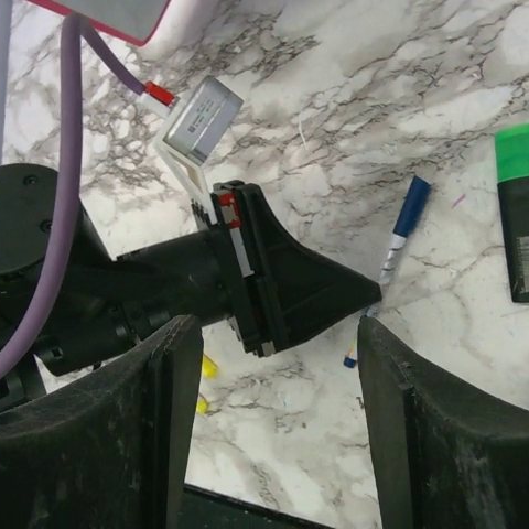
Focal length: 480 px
From the fingertips, the distance to the green-ended black highlighter comes to 19.3 cm.
